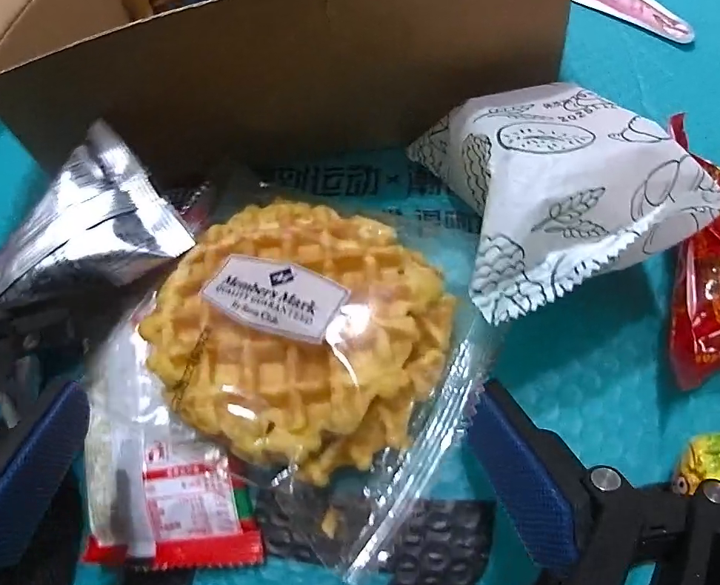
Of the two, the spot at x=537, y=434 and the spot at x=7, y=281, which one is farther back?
Probably the spot at x=7, y=281.

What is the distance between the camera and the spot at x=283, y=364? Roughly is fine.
Depth: 11 cm.

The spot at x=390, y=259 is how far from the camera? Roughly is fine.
I'd say 13 cm.

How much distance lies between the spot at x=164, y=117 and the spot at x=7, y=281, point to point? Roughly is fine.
They're about 8 cm apart.

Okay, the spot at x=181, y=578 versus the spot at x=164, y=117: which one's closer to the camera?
The spot at x=181, y=578 is closest.

